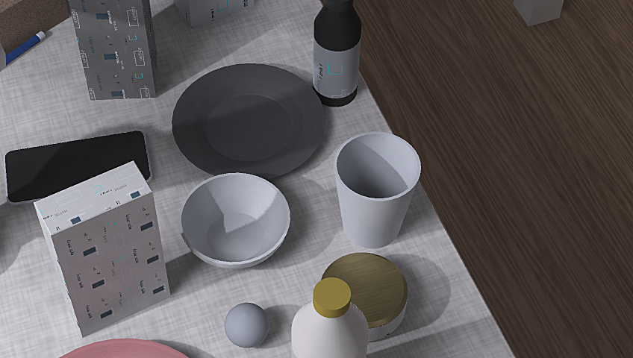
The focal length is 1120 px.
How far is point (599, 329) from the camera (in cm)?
209.4
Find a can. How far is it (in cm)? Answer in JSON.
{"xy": [373, 290], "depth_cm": 107.6}
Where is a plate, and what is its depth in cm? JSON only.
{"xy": [248, 121], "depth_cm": 123.9}
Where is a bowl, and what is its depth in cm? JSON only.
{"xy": [234, 220], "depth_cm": 116.0}
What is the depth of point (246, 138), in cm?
122.5
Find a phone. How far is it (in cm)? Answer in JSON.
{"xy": [70, 165], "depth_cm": 119.4}
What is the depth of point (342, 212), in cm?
112.4
